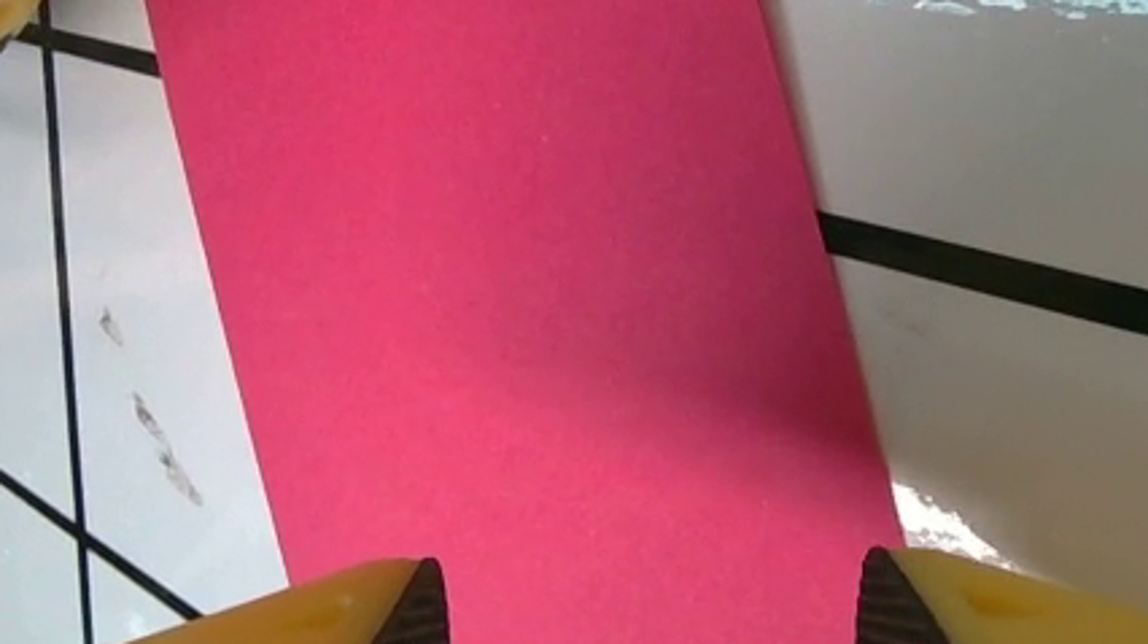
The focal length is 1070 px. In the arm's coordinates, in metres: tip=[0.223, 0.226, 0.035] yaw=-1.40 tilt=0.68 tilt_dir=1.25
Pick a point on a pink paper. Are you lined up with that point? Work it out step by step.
Pink paper: at (537, 324)
Where the gripper would land, going straight down: (789, 507)
Offset right in the image ≈ -0.034 m
Offset up in the image ≈ 0.015 m
Image right, in the arm's axes = (cos(yaw), sin(yaw)) = (cos(-1.40), sin(-1.40)) = (0.170, -0.985)
Image up, in the arm's axes = (-sin(yaw), cos(yaw)) = (0.985, 0.170)
Move = offset right * image right + offset up * image up = -0.034 * (0.170, -0.985) + 0.015 * (0.985, 0.170) = (0.009, 0.036) m
Goal = tip + move = (0.223, 0.226) + (0.009, 0.036) = (0.232, 0.262) m
Distance to move = sqrt(0.009^2 + 0.036^2) = 0.037 m
Lined up (within 0.02 m)? 0.037 >= 0.02, so no
